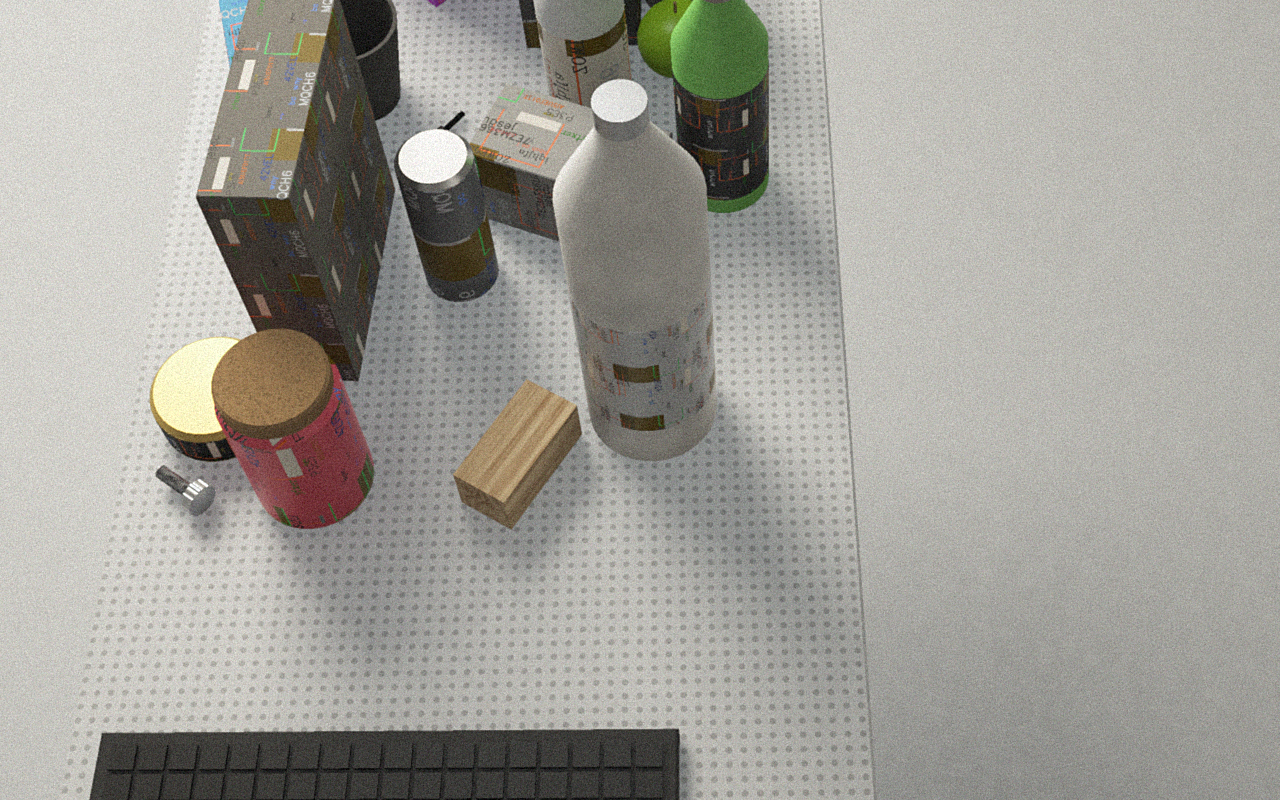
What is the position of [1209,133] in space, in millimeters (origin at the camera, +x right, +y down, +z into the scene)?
(737, -345, 2223)

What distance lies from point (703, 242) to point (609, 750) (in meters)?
0.309

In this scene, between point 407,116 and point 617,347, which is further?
point 407,116

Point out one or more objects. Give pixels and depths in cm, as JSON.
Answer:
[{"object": "can", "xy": [447, 214], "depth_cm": 114.4}, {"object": "jar", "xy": [292, 428], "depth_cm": 104.0}]

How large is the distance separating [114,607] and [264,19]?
0.395m

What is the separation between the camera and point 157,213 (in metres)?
2.265

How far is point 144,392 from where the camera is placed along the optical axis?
1211mm

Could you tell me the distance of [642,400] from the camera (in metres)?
1.089

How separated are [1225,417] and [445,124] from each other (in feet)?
3.602

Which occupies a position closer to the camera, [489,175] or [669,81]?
[489,175]

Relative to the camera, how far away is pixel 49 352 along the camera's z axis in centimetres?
215.7

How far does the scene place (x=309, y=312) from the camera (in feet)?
3.717

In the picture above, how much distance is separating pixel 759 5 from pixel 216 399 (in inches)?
22.51

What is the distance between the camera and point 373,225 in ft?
4.036

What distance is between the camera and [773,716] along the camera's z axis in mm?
1055

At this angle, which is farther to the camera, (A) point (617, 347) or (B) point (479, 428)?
(B) point (479, 428)

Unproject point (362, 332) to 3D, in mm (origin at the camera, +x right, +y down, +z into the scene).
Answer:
(-195, -48, 1209)

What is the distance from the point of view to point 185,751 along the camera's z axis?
1049 mm
